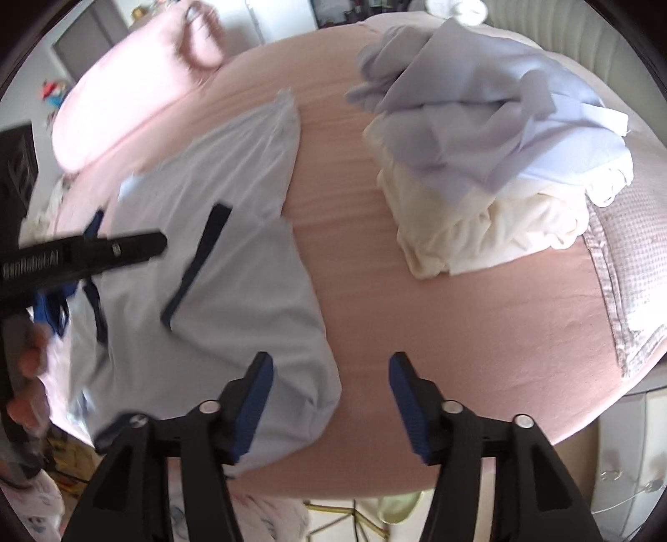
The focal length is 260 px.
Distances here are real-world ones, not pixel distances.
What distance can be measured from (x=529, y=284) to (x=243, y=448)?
211 millimetres

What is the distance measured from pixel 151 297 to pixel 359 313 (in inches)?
8.48

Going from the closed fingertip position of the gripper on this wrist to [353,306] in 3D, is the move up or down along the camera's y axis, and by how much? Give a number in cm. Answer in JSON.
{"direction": "up", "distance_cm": 2.4}

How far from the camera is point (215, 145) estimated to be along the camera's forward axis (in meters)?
0.320

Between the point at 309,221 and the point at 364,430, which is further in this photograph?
the point at 309,221

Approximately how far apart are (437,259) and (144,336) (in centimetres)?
28.2

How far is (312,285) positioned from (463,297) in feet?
0.369

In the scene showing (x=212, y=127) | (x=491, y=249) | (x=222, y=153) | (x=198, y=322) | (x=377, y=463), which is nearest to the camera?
(x=377, y=463)

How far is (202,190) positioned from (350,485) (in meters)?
0.335

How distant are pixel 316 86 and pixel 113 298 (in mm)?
461

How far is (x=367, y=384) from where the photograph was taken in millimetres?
159

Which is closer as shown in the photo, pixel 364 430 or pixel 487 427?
pixel 487 427

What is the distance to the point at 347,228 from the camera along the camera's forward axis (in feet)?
0.686

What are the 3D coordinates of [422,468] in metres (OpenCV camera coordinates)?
(0.057, 0.117, 0.129)

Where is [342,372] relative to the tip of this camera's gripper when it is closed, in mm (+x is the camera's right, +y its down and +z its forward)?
(5, 20, 36)

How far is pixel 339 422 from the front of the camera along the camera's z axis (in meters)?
0.152

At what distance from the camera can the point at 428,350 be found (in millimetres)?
160

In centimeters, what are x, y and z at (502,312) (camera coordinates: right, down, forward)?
(12.2, 1.7, 15.7)

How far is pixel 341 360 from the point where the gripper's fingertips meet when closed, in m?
0.041

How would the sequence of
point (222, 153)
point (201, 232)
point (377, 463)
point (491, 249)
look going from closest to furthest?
point (377, 463), point (491, 249), point (201, 232), point (222, 153)

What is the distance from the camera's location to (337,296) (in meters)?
0.187

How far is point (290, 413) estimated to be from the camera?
6.11 inches

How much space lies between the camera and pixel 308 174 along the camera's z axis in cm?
24.6

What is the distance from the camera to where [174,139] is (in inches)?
15.44

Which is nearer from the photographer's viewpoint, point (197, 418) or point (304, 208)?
point (197, 418)

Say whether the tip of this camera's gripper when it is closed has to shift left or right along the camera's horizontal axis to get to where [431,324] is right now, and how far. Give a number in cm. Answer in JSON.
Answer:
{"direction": "right", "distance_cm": 6.5}

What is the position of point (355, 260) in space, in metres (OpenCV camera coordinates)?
(0.016, -0.022, 0.196)
